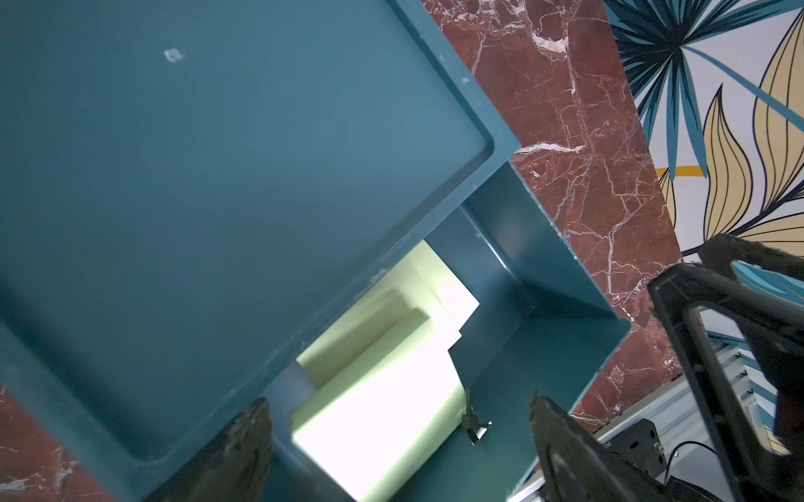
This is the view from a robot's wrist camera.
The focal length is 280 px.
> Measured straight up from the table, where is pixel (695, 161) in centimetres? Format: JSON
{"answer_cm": 2.4}
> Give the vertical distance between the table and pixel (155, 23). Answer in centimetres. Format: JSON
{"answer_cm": 22.3}
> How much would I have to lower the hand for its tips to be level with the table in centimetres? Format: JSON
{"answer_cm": 23.6}
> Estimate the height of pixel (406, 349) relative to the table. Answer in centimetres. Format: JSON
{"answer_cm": 18.6}
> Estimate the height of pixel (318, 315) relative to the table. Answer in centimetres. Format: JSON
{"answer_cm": 22.4}
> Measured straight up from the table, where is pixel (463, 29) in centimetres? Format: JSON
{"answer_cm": 0.0}
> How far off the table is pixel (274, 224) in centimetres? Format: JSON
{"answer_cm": 22.3}
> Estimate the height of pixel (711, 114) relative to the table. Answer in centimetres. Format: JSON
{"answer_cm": 5.6}
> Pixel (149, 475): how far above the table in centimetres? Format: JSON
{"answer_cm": 22.6}
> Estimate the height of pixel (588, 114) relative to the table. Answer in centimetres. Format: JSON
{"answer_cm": 0.0}
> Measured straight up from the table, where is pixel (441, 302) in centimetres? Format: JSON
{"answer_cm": 16.5}
